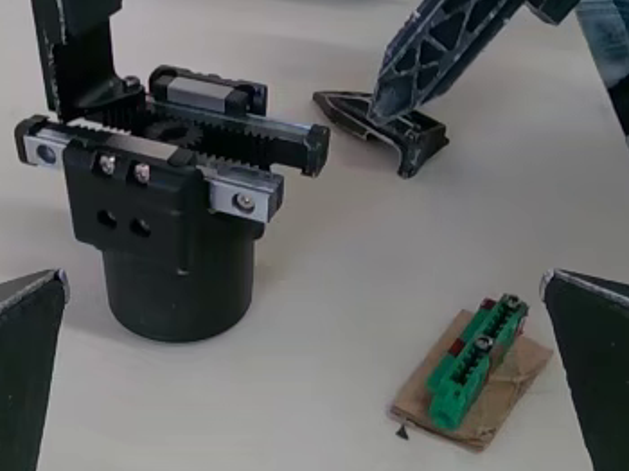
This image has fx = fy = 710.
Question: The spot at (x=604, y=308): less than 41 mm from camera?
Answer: no

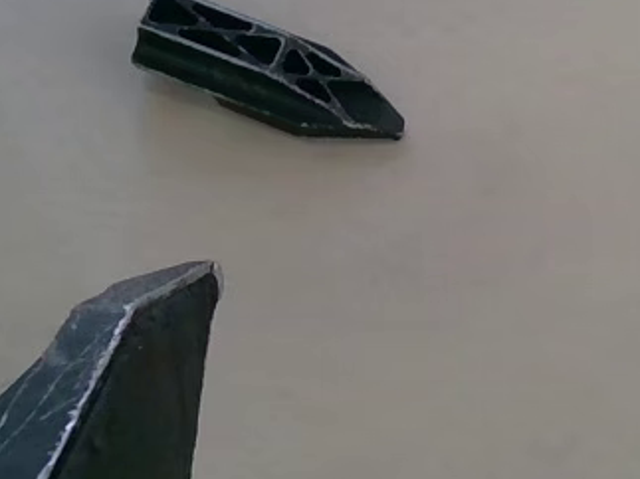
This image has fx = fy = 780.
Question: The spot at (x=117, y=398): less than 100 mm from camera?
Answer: yes

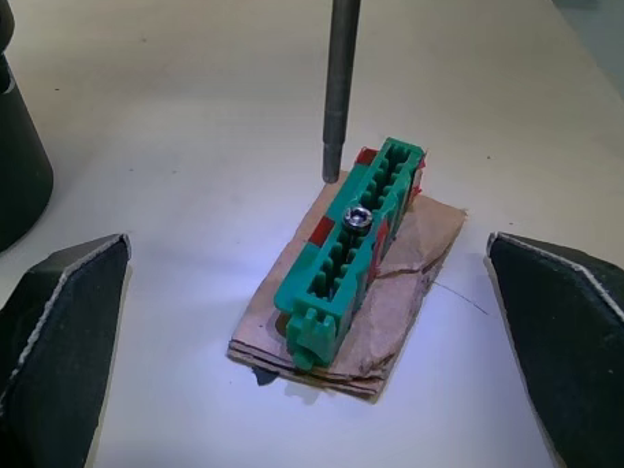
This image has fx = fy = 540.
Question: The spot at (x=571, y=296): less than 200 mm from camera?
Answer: yes

